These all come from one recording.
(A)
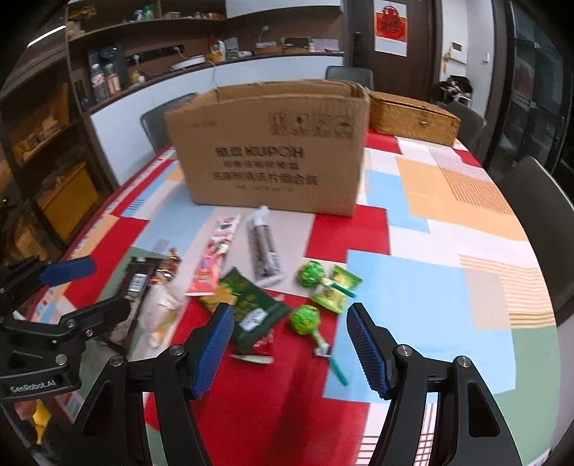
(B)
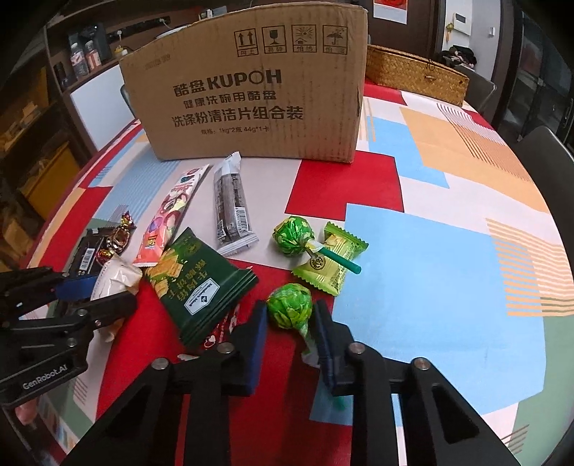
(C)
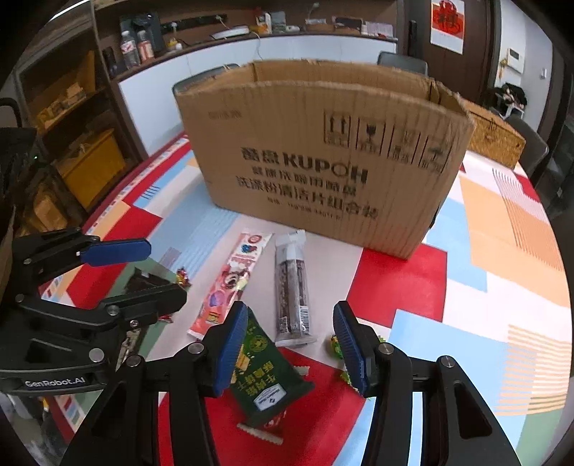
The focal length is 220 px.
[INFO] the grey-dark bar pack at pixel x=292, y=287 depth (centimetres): 18.1
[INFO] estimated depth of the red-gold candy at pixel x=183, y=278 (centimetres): 20.3
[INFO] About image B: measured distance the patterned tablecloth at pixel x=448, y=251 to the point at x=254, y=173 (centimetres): 18.5
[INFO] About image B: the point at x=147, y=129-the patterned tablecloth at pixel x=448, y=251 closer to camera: patterned tablecloth at pixel x=448, y=251
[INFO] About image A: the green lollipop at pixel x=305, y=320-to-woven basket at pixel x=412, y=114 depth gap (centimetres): 25.0
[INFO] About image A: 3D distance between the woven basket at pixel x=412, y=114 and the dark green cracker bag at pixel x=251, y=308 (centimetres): 57.0
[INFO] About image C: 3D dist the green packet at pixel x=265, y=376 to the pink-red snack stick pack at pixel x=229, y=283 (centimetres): 8.9
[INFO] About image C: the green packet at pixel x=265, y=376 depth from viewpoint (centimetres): 12.9
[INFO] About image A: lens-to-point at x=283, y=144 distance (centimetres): 21.1
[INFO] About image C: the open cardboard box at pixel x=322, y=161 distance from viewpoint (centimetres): 14.9
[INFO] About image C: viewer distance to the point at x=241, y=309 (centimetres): 11.1
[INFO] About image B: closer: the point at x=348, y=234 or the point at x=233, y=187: point at x=348, y=234
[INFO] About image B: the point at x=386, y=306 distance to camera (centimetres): 12.5
